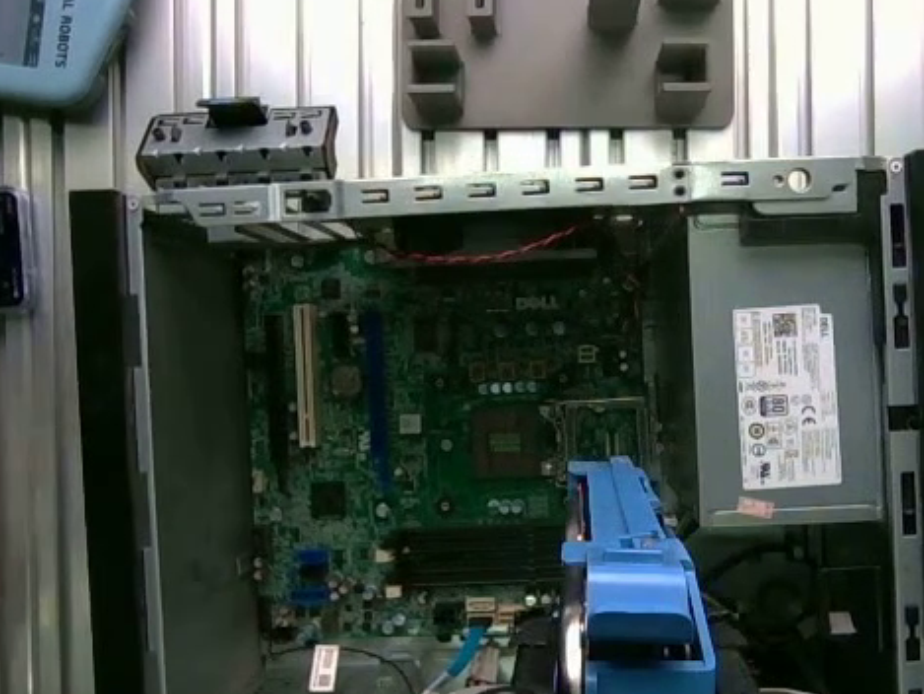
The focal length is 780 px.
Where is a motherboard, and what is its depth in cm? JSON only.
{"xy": [428, 395], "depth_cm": 47.3}
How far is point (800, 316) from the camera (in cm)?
33.3
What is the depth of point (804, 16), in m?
0.49
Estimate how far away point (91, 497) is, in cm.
32.0
